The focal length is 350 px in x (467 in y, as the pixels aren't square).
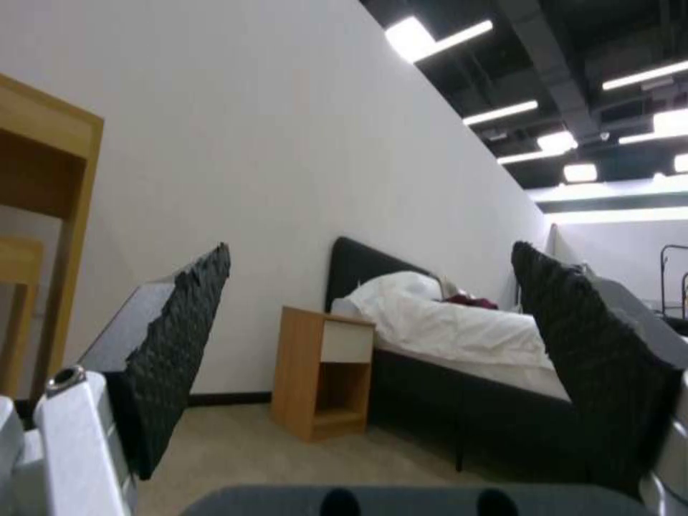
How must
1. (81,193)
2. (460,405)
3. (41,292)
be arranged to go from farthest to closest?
(460,405) → (41,292) → (81,193)

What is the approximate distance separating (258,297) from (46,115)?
1.160m

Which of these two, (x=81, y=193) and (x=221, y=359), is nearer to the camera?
(x=81, y=193)

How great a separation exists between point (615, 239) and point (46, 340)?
5.823 m

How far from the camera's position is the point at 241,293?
6.093ft

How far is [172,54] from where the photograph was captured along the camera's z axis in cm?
159.1

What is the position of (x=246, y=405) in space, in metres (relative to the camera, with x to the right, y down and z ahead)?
(-0.538, 0.601, 1.881)

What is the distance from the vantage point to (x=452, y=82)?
5.714m

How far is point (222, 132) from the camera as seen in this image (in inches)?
69.37

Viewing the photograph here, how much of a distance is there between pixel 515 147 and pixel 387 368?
5.996 metres

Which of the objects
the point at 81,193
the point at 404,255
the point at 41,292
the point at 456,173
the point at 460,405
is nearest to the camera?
the point at 81,193

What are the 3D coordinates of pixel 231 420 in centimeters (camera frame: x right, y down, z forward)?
(-53.9, 57.3, 163.4)

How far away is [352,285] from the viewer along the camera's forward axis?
2.359 metres

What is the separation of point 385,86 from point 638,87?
15.034 feet

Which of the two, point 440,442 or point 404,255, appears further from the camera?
point 404,255

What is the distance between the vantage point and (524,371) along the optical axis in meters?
1.385

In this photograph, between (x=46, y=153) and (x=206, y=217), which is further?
(x=206, y=217)

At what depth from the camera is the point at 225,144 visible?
5.814ft

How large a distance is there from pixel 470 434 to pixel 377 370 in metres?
0.536

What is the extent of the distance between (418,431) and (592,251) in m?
4.415

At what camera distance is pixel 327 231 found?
2.273 metres

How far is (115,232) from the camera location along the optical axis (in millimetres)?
1440

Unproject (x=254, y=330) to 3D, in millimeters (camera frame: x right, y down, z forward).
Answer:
(-504, 302, 1931)
